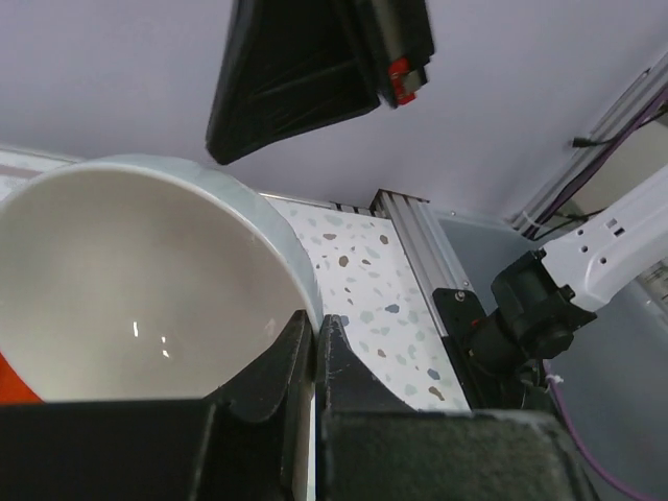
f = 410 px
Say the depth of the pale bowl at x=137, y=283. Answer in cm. Around 16.5 cm.
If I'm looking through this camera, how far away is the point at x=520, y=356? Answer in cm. Around 42.9 cm.
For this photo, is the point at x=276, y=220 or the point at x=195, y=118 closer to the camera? The point at x=276, y=220.
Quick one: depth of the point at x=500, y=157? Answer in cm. Around 65.0 cm.
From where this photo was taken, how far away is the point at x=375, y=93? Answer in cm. Around 16.7 cm.
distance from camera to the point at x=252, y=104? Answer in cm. Around 17.3 cm.
